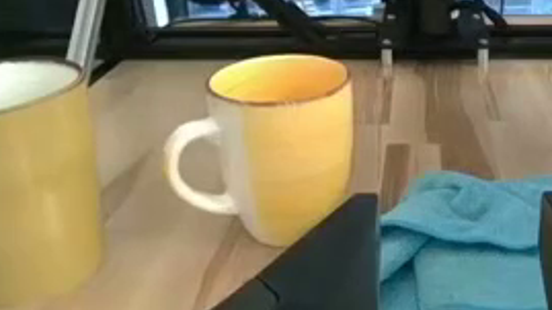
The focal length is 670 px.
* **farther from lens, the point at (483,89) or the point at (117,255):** the point at (483,89)
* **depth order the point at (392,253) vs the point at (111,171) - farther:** the point at (111,171)
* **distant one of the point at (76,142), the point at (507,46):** the point at (507,46)
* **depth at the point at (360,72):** 0.71 m
